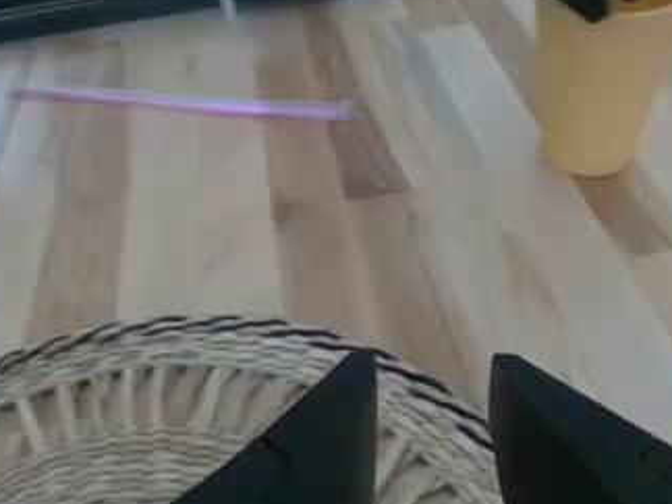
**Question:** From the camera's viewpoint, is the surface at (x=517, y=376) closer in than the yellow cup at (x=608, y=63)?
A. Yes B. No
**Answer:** A

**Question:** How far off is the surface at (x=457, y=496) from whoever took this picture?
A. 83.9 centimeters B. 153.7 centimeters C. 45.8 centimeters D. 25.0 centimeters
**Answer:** D

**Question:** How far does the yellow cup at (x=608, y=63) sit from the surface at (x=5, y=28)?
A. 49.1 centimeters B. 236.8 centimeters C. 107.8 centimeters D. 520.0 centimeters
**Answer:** A

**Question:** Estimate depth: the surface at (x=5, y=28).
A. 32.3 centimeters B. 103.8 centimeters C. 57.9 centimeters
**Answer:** C

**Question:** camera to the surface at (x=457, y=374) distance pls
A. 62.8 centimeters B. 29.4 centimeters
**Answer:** B

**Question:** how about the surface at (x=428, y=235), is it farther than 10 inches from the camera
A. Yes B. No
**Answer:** A

